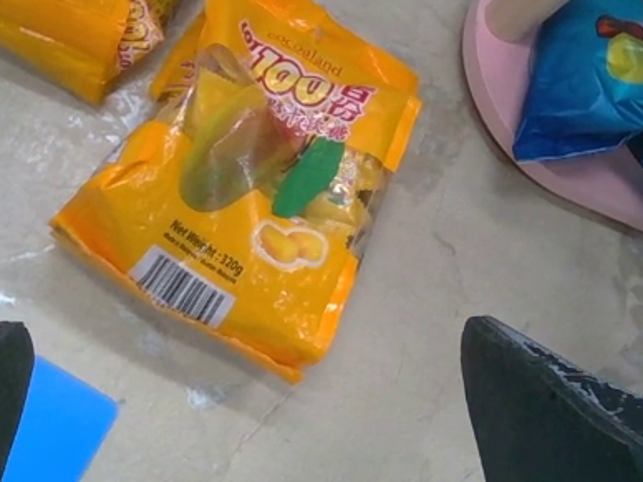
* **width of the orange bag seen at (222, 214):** 11 cm
